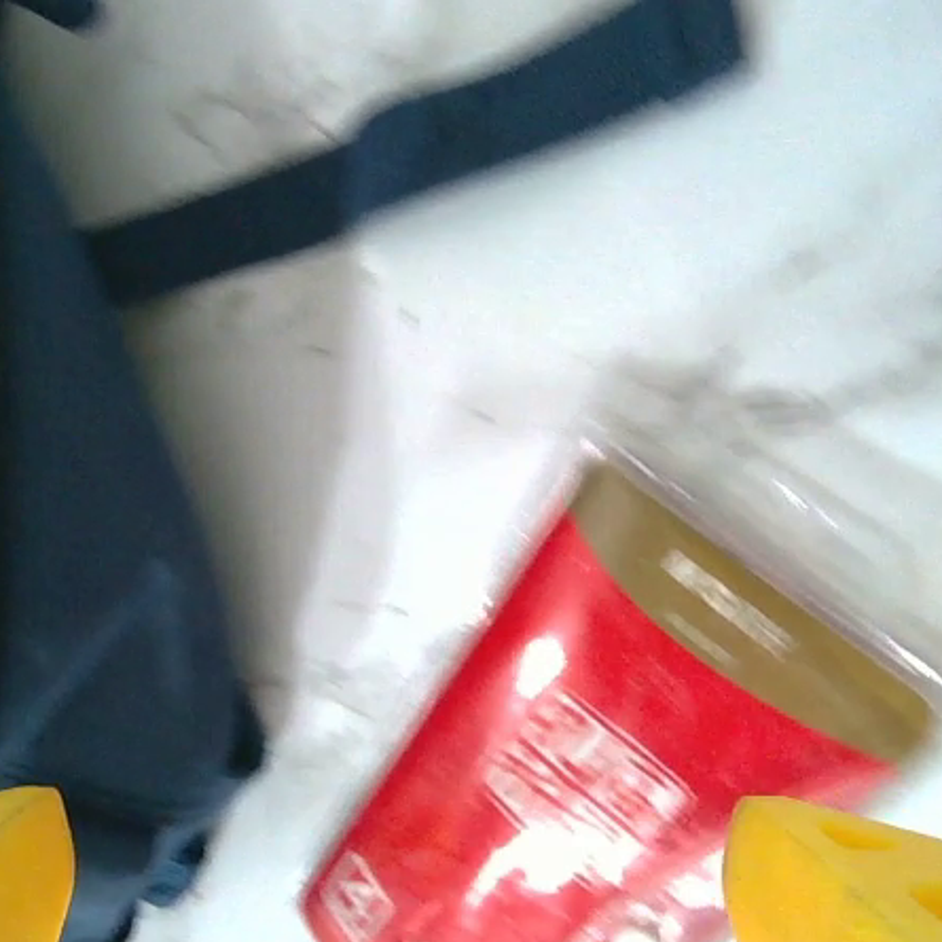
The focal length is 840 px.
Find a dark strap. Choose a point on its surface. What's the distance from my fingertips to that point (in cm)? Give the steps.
Where the fingertips would meet: at (398, 836), depth ≈ 9.3 cm
Dark strap: at (659, 47), depth ≈ 15.5 cm
Ahead = object depth - fingertip depth = 15.5 - 9.3 = 6.2 cm
Right of the fingertips ≈ 4.9 cm
Down from the fingertips ≈ -12.4 cm
Total distance = sqrt(ahead^2 + right^2 + down^2) = sqrt(6.2^2 + 4.9^2 + (-12.4)^2) = 14.7 cm
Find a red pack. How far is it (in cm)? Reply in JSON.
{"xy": [528, 862], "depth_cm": 19.0}
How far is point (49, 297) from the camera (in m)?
0.196
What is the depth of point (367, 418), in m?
0.210
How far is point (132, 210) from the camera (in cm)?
25.1
